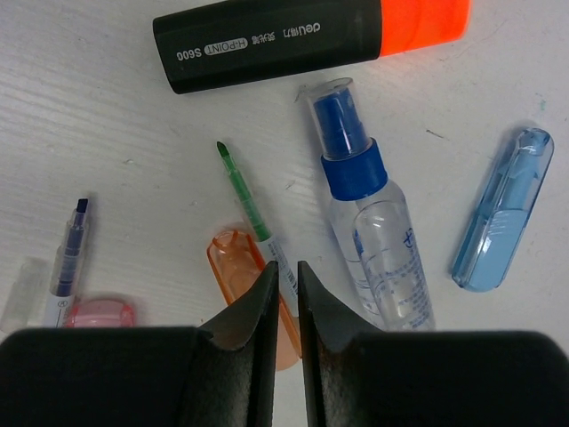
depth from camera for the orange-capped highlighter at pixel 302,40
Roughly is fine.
Looks like 11 cm.

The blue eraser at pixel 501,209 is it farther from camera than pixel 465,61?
yes

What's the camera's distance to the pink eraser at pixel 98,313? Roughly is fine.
It's roughly 15 cm from the lens.

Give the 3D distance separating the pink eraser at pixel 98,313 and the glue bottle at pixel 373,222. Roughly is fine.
approx 13 cm

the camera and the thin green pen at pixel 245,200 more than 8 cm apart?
yes

